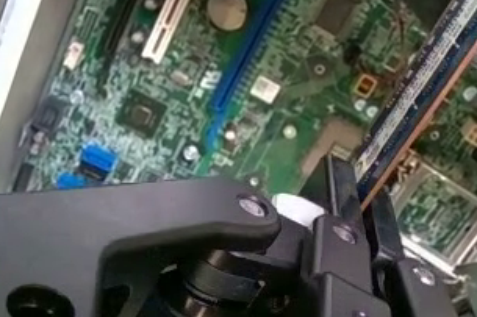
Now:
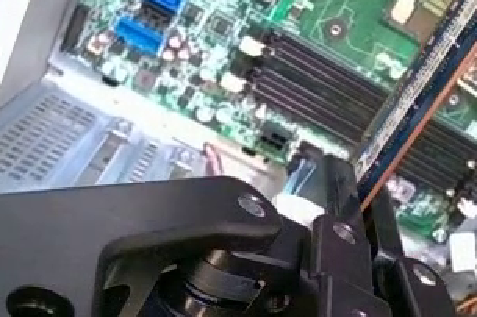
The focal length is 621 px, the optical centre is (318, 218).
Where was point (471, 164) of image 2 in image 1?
hidden
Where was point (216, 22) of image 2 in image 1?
[147, 176]
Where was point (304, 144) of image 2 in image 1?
hidden
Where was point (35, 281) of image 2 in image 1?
on the gripper
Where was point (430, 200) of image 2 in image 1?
hidden
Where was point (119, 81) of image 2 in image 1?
hidden
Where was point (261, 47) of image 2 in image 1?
hidden
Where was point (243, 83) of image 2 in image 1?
hidden
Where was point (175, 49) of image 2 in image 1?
hidden
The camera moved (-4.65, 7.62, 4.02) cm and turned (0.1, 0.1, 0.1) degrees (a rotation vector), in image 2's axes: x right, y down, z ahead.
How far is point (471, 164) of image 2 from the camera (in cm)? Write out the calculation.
Match in image 1: hidden, so can't triangulate
Estimated depth ≈ 35.0 cm
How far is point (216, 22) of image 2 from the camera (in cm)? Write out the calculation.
Match in image 1: (147, 176)
Lens distortion: small
Corrected for the turn = (147, 176) rotated by (-0.1, -0.1, -0.1) degrees = (146, 177)
Shift in y = 177 − 22 = 155 px
Pixels from centre = 177 − 218 = -41 px
Depth = (focal length × move down − pixels from centre × move ahead) / shift = (621 × 7.62 − (-41) × 4.02) / 155 = (4732.02 − (-164.82)) / 155 = 4896.84 / 155 = 31.6 cm
